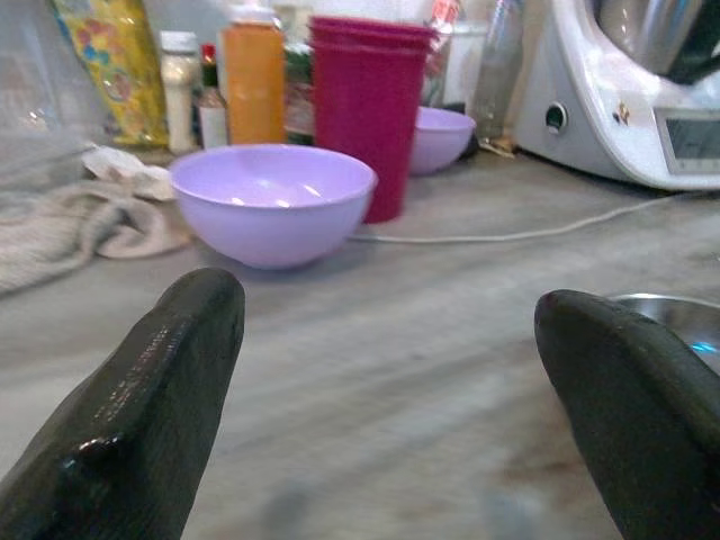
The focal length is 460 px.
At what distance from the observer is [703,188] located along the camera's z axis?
534mm

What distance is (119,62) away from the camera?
1.630 feet

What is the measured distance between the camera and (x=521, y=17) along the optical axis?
660 millimetres

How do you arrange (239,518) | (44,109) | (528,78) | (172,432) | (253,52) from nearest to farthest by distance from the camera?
(172,432) → (239,518) → (253,52) → (44,109) → (528,78)

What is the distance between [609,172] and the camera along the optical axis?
21.73 inches

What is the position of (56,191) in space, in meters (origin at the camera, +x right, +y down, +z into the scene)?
(-0.242, -0.060, 0.353)

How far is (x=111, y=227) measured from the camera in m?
0.331

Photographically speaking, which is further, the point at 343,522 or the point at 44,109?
the point at 44,109

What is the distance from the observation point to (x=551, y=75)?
589 mm

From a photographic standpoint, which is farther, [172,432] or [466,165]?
[466,165]

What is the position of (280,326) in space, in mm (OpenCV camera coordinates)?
(-49, 35, 266)

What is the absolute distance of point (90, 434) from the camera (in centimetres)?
5.3

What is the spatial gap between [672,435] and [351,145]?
340 mm

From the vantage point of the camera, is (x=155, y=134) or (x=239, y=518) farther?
(x=155, y=134)

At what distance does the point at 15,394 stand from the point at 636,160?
23.26 inches

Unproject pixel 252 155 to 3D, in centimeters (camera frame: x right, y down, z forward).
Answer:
(-9.2, -9.3, 37.5)

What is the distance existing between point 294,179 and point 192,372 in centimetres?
32.1

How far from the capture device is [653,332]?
0.073 metres

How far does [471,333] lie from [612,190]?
1.293 ft

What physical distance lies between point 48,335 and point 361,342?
0.171m

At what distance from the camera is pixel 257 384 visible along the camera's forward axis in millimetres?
224

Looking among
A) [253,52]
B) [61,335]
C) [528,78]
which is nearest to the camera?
[61,335]

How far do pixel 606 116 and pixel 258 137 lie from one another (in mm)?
394
